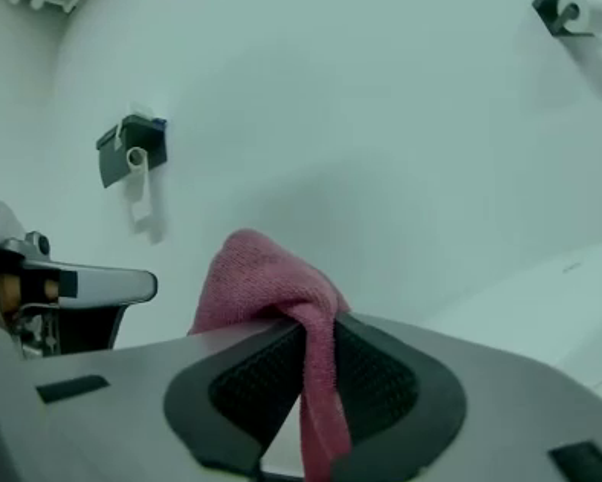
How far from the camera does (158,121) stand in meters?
0.488

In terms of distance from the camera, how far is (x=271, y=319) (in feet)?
0.353

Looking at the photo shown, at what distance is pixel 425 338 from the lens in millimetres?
79

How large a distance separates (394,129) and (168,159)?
52.9 cm

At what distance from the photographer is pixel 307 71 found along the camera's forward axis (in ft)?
1.258

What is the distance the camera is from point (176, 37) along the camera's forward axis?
18.87 inches

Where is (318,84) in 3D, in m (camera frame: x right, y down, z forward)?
(0.030, -0.300, 0.382)

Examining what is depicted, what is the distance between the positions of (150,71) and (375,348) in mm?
850

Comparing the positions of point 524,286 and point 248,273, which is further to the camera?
point 524,286

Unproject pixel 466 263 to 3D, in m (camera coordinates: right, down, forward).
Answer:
(0.285, 0.050, 0.349)

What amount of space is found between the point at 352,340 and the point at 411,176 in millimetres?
348

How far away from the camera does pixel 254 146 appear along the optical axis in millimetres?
441

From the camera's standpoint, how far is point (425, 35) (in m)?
0.300

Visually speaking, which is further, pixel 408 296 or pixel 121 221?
pixel 121 221

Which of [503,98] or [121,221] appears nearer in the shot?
[503,98]

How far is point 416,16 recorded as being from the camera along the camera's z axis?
29.5cm

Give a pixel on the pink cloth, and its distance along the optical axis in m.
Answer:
(281, 309), 0.106 m

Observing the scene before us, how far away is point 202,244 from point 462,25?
2.404 feet
